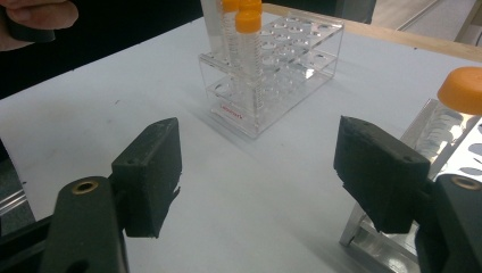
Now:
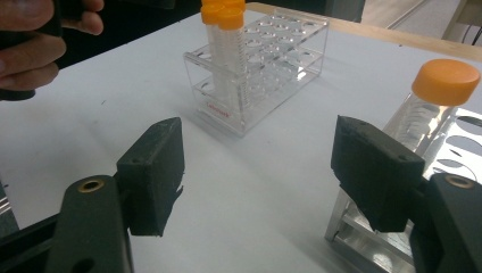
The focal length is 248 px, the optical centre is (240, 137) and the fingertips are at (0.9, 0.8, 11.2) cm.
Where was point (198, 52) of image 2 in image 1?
[213, 54]
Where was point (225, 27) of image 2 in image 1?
[242, 30]
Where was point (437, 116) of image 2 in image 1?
[461, 124]
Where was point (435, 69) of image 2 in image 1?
[464, 77]
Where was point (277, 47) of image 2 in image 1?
[292, 49]
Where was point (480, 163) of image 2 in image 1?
out of view
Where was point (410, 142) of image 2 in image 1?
[430, 148]
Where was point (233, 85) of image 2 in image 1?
[248, 88]
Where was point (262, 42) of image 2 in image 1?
[276, 45]
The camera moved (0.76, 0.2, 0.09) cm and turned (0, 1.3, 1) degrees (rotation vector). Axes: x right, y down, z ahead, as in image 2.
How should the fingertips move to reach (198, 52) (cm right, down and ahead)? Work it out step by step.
Match in image 1: (213, 54)
Lens distortion: small
With the camera's turn undone = (213, 54) rotated by (0, -1.3, -1) degrees = (206, 54)
Shift in x = 206 - 198 = 8 px, too small to triangulate
Depth by eye ≈ 26.0 cm
Right of the camera = (x - centre x) × depth / focal length = (198 - 240) × 26.0 / 248 = -4.4 cm
Down from the camera = (y - centre y) × depth / focal length = (52 - 137) × 26.0 / 248 = -8.9 cm
From the fingertips = (right, down, depth) - fingertips = (-4.4, -8.9, 26.0) - (0.9, 0.8, 11.2) = (-5.3, -9.7, 14.8) cm
Would the fingertips close on that exact spot? no
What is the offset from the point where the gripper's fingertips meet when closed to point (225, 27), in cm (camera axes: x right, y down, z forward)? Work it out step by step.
Match in image 1: (242, 30)
Lens distortion: small, but the shift is too small to rely on once the turn is undone
Depth by eye ≈ 19.3 cm
Right of the camera = (x - centre x) × depth / focal length = (225 - 240) × 19.3 / 248 = -1.2 cm
Down from the camera = (y - centre y) × depth / focal length = (27 - 137) × 19.3 / 248 = -8.6 cm
From the fingertips = (right, down, depth) - fingertips = (-1.2, -8.6, 19.3) - (0.9, 0.8, 11.2) = (-2.1, -9.4, 8.1) cm
Would the fingertips close on that exact spot? no
